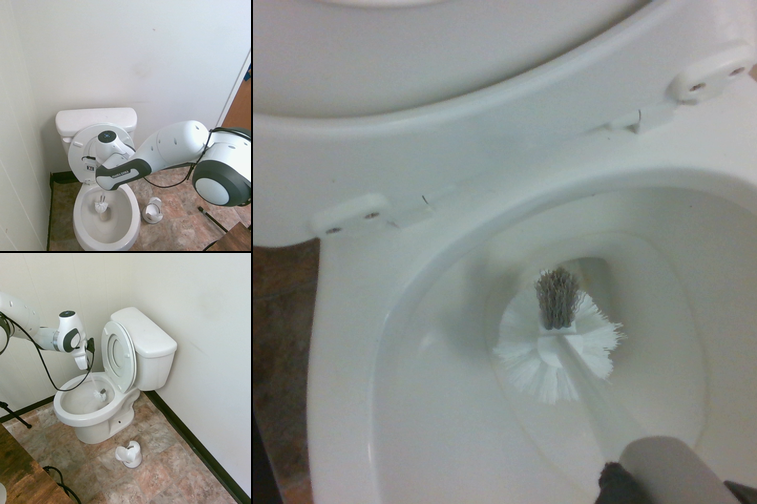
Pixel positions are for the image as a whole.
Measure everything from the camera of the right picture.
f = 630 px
Query: Please compute the straight-line distance between point (551, 421) and point (410, 240). Report lengths in millimeters. Just the number.
Result: 225
Query: What distance is point (376, 283) from the camera at in millimeters? Just the number.
Result: 350
Query: Give the depth of point (258, 59) relative to the camera. Report lengths in millimeters. Just the number.
Result: 222
